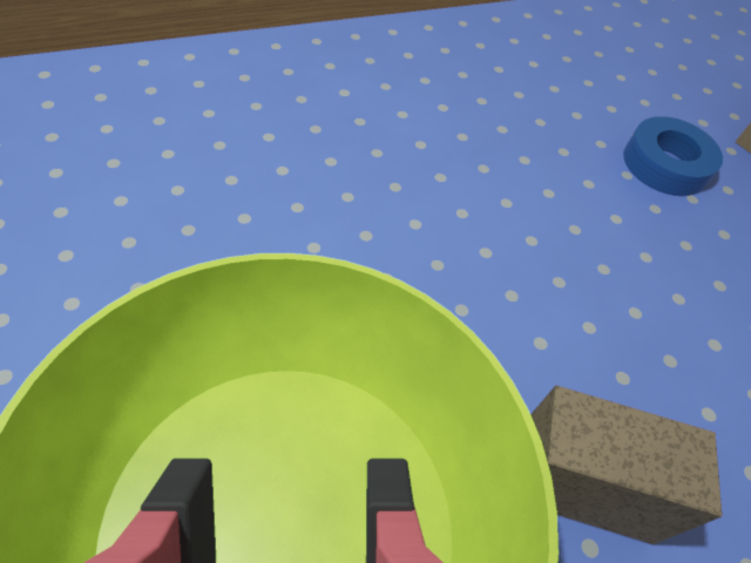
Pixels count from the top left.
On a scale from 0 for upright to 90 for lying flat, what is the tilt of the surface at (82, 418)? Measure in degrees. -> 13
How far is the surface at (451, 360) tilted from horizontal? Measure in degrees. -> 83
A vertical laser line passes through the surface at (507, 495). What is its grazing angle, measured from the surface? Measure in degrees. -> 11
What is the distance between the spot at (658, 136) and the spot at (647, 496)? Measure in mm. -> 290
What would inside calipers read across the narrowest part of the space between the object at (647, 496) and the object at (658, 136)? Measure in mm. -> 209
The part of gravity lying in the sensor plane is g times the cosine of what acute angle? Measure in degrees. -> 54
